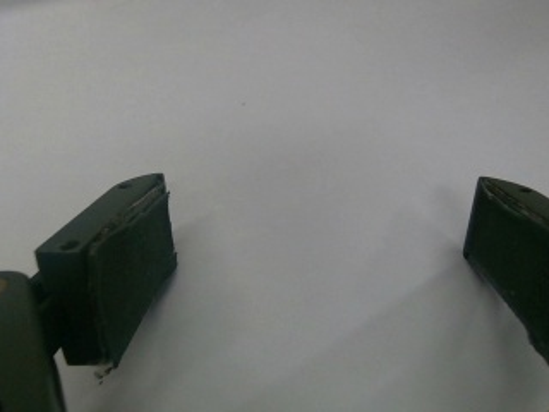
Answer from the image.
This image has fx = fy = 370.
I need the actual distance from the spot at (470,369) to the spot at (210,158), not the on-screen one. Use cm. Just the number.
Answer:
9.3
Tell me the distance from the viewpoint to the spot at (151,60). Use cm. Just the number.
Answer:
15.1
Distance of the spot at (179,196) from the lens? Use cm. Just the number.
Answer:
11.3
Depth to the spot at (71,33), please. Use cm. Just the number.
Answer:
16.3
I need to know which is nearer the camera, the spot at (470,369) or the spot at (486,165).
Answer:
spot at (470,369)
